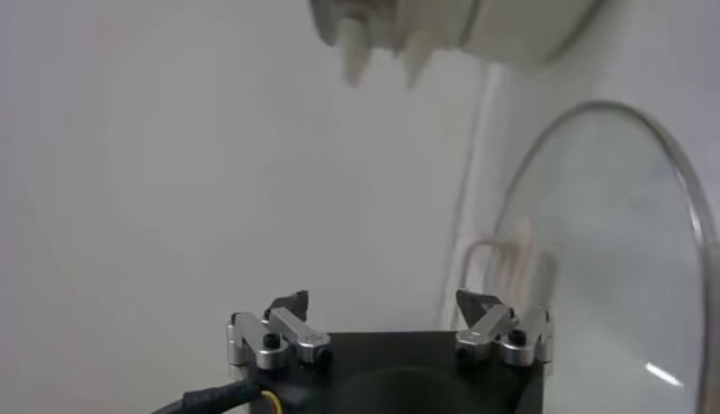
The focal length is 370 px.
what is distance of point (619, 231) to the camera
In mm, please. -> 218 mm.
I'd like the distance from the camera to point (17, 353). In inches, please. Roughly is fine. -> 30 in.
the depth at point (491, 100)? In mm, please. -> 575 mm.
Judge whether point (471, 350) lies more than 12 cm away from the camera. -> Yes.
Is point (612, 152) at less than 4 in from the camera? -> No.
